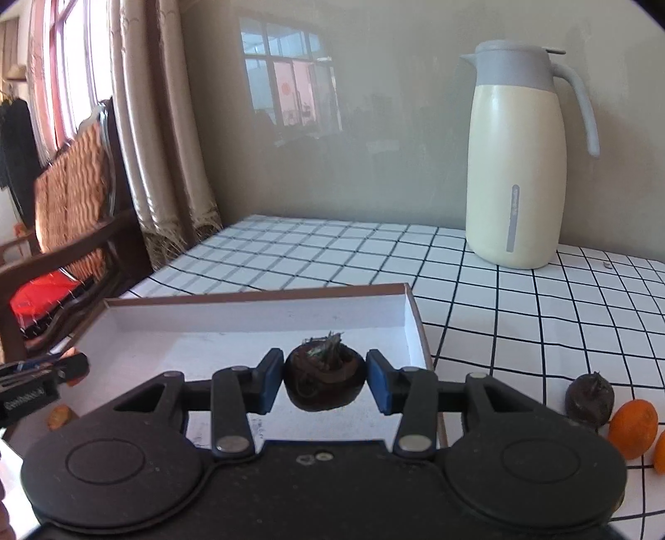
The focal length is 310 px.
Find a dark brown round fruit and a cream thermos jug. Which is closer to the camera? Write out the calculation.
Dark brown round fruit: pixel (325, 380), depth ≈ 11.7 cm
Cream thermos jug: pixel (518, 166), depth ≈ 27.0 cm
Comparison: 11.7 < 27.0
Closer: dark brown round fruit
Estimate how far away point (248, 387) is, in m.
0.093
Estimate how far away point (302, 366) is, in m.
0.121
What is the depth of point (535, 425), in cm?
5.4
